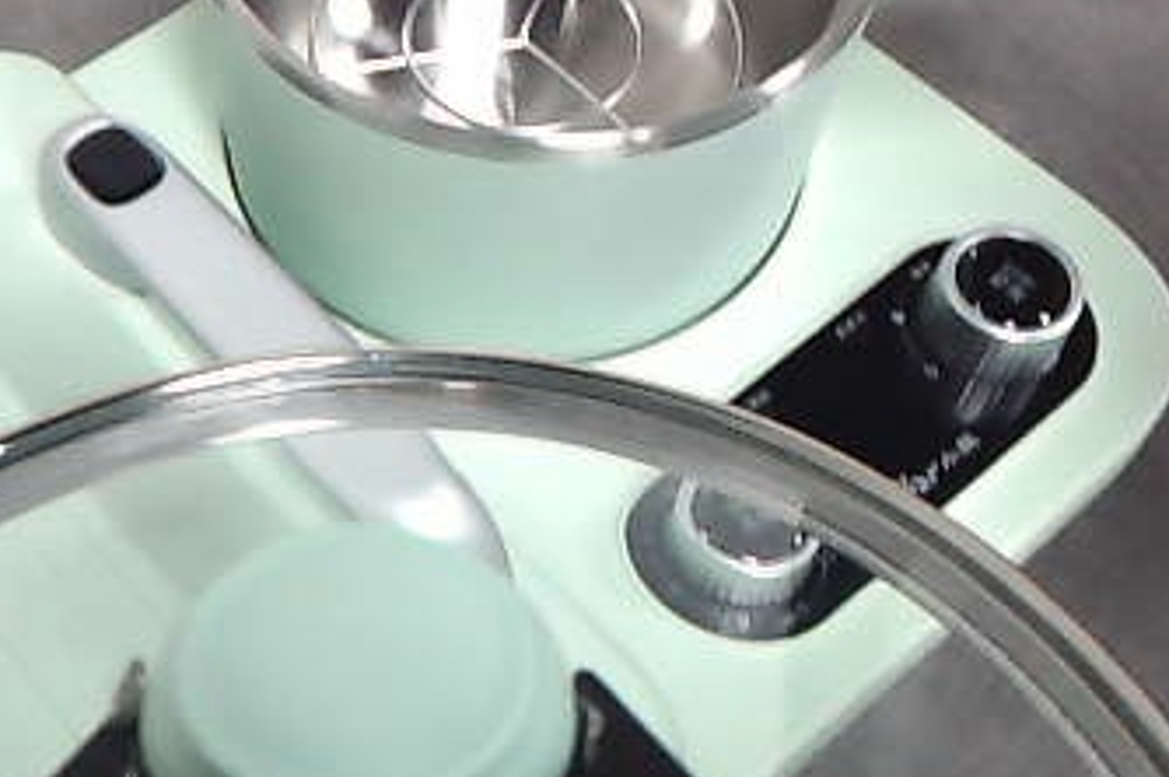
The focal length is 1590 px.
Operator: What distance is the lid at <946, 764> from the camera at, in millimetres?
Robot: I'd say 378 millimetres.
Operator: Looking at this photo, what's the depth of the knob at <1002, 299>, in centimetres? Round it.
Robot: 37 centimetres from the camera.
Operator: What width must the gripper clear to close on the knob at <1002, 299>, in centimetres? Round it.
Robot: Looks like 3 centimetres.
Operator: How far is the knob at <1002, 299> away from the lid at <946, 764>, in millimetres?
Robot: 111 millimetres
